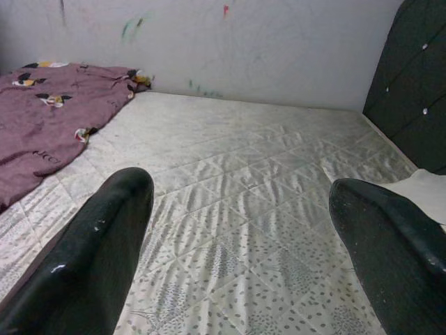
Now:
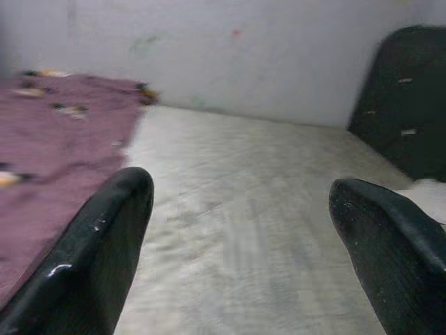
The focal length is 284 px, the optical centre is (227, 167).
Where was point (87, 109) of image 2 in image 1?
[70, 97]
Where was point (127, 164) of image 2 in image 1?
[85, 151]
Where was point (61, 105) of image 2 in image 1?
[47, 95]
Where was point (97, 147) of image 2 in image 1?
[59, 135]
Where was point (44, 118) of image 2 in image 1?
[25, 107]
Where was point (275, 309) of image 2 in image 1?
[158, 320]
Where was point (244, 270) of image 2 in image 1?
[147, 271]
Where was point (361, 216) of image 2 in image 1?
on the gripper
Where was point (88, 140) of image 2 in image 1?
[55, 128]
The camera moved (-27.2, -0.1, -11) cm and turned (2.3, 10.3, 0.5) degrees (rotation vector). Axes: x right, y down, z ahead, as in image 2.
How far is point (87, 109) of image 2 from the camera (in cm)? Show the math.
Match in image 1: (70, 97)
Lens distortion: small
With the camera's turn undone = (70, 97) rotated by (-2.3, -10.3, -0.5) degrees = (-4, 103)
Shift in x = -4 - 87 = -91 px
Pixels from centre = -4 - 227 = -231 px
Depth = (focal length × move right - pixels from centre × move ahead) / shift = (284 × (-27.2) - (-231) × (-11)) / (-91) = (-7724.8 - 2541) / (-91) = -10265.8 / (-91) = 112.8 cm
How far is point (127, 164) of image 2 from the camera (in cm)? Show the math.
Match in image 1: (85, 151)
Lens distortion: small
With the camera's turn undone = (85, 151) rotated by (-2.3, -10.3, -0.5) degrees = (14, 163)
Shift in x = 14 - 127 = -113 px
Pixels from centre = 14 - 227 = -213 px
Depth = (focal length × move right - pixels from centre × move ahead) / shift = (284 × (-27.2) - (-213) × (-11)) / (-113) = (-7724.8 - 2343) / (-113) = -10067.8 / (-113) = 89.1 cm
